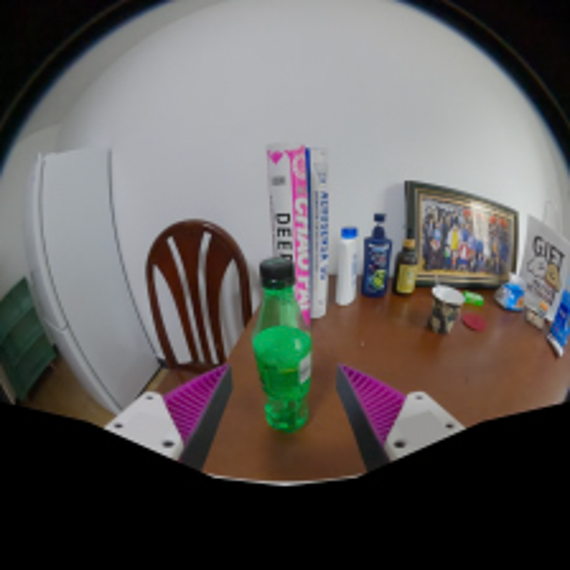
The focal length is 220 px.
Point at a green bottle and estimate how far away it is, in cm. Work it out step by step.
Pixel: (281, 339)
Endpoints: (253, 344), (311, 344)
Size in pixels = 311 - 253 = 58 px
Physical size ~ 5.8 cm
Distance from the camera = focal length * physical size / size in pixels = 220 * 5.8 / 58 = 22.0 cm
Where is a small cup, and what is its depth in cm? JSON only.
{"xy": [438, 319], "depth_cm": 43.0}
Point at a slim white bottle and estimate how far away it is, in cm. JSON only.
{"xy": [347, 245], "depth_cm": 53.3}
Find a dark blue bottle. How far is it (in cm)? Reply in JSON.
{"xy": [377, 248], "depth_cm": 56.2}
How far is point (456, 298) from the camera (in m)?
0.43
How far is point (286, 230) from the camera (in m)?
0.38
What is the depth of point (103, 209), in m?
0.82
